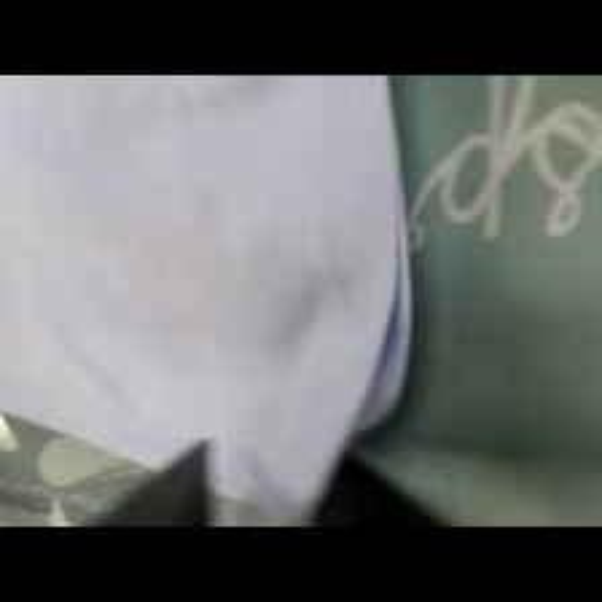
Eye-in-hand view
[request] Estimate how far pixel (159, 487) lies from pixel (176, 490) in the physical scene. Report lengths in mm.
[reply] 5 mm
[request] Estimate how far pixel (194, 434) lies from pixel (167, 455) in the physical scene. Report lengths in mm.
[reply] 22 mm
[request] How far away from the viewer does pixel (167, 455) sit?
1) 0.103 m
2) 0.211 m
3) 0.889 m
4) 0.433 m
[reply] 2) 0.211 m
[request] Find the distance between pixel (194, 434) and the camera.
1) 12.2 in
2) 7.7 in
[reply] 2) 7.7 in
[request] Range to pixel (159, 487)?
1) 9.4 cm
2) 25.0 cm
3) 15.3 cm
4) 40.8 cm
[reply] 3) 15.3 cm
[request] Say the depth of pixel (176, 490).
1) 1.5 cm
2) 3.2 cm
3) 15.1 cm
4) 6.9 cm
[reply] 3) 15.1 cm
